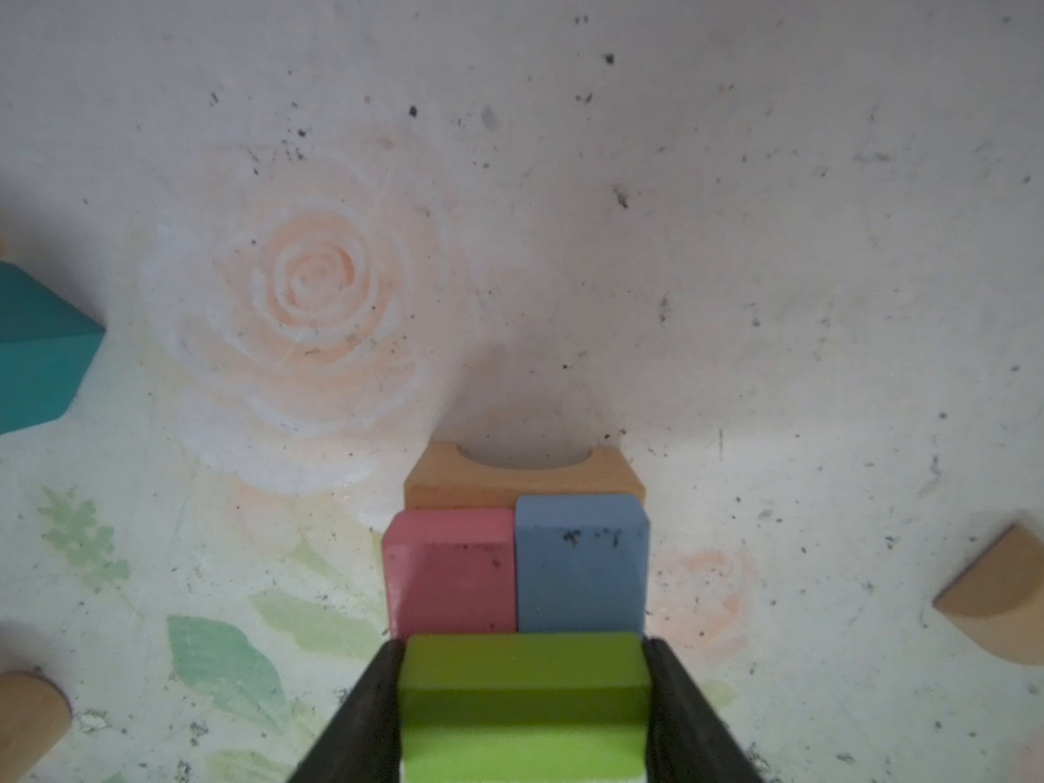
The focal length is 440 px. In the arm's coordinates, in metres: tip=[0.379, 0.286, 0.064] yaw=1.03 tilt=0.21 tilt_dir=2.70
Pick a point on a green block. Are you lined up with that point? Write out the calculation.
Green block: pixel (513, 705)
Spot straight below the gripper: (520, 666)
Error right in the image ≈ -0.001 m
Error up in the image ≈ 0.000 m
Image right, in the arm's axes = (cos(yaw), sin(yaw)) = (cos(1.03), sin(1.03)) = (0.515, 0.857)
Image up, in the arm's axes = (-sin(yaw), cos(yaw)) = (-0.857, 0.515)
Move = error right × image right + error up × image up = -0.001 × (0.515, 0.857) + 0.000 × (-0.857, 0.515) = (-0.001, -0.001) m
Target = tip + move = (0.379, 0.286) + (-0.001, -0.001) = (0.378, 0.285) m
Distance to move = √((-0.001)² + (-0.001)²) = 0.001 m
Lined up (within 0.02 m)? 0.001 < 0.02, so yes
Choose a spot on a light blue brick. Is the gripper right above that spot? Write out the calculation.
Light blue brick: pixel (583, 536)
Spot straight below the gripper: (520, 666)
Error right in the image ≈ 0.013 m
Error up in the image ≈ 0.027 m
Image right, in the arm's axes = (cos(yaw), sin(yaw)) = (cos(1.03), sin(1.03)) = (0.515, 0.857)
Image up, in the arm's axes = (-sin(yaw), cos(yaw)) = (-0.857, 0.515)
Move = error right × image right + error up × image up = 0.013 × (0.515, 0.857) + 0.027 × (-0.857, 0.515) = (-0.016, 0.025) m
Target = tip + move = (0.379, 0.286) + (-0.016, 0.025) = (0.363, 0.311) m
Distance to move = √((-0.016)² + 0.025²) = 0.030 m
Lined up (within 0.02 m)? 0.030 ≥ 0.02, so no
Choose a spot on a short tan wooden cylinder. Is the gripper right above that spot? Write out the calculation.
Short tan wooden cylinder: pixel (30, 716)
Spot straight below the gripper: (520, 666)
Error right in the image ≈ -0.164 m
Error up in the image ≈ -0.054 m
Image right, in the arm's axes = (cos(yaw), sin(yaw)) = (cos(1.03), sin(1.03)) = (0.515, 0.857)
Image up, in the arm's axes = (-sin(yaw), cos(yaw)) = (-0.857, 0.515)
Move = error right × image right + error up × image up = -0.164 × (0.515, 0.857) + (-0.054) × (-0.857, 0.515) = (-0.038, -0.168) m
Target = tip + move = (0.379, 0.286) + (-0.038, -0.168) = (0.341, 0.118) m
Distance to move = √((-0.038)² + (-0.168)²) = 0.172 m
Lined up (within 0.02 m)? 0.172 ≥ 0.02, so no
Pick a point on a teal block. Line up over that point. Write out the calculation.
Teal block: pixel (4, 346)
Spot straight below the gripper: (520, 666)
Error right in the image ≈ -0.120 m
Error up in the image ≈ 0.061 m
Image right, in the arm's axes = (cos(yaw), sin(yaw)) = (cos(1.03), sin(1.03)) = (0.515, 0.857)
Image up, in the arm's axes = (-sin(yaw), cos(yaw)) = (-0.857, 0.515)
Move = error right × image right + error up × image up = -0.120 × (0.515, 0.857) + 0.061 × (-0.857, 0.515) = (-0.114, -0.071) m
Target = tip + move = (0.379, 0.286) + (-0.114, -0.071) = (0.265, 0.215) m
Distance to move = √((-0.114)² + (-0.071)²) = 0.134 m
Lined up to begin with (within 0.02 m)? 0.134 ≥ 0.02, so no
